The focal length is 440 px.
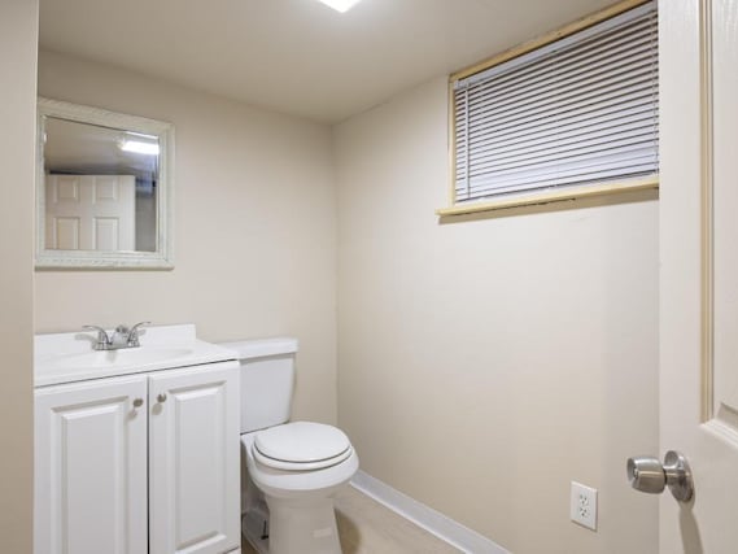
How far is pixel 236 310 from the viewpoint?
2.25 metres

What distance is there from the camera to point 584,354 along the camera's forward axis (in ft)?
4.98

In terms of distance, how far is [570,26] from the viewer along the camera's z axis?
1534 mm

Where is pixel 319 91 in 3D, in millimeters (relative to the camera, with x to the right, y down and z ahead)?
(-241, -908, 2156)

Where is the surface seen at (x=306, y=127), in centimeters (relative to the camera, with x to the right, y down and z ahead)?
(-36, -85, 252)

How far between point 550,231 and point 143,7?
160 cm

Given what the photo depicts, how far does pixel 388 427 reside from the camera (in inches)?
89.4

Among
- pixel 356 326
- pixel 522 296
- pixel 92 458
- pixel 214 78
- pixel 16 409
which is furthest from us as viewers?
pixel 356 326

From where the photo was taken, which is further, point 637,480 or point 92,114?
point 92,114

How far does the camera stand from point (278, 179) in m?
2.40

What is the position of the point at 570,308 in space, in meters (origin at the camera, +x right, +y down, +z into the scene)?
(0.71, 0.11, 1.56)

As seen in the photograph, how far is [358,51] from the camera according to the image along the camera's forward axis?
5.81 feet

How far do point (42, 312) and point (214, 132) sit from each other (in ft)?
3.59

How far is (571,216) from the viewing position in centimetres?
155

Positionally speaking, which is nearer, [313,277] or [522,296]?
[522,296]

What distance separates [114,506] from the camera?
148 centimetres

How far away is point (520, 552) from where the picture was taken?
1.69m

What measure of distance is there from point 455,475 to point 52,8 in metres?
2.33

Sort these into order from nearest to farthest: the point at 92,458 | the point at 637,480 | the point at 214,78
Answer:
1. the point at 637,480
2. the point at 92,458
3. the point at 214,78

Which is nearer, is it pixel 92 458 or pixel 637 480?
pixel 637 480

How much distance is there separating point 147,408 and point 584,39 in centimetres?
199

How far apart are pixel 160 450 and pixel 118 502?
193mm

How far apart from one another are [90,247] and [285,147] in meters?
1.09
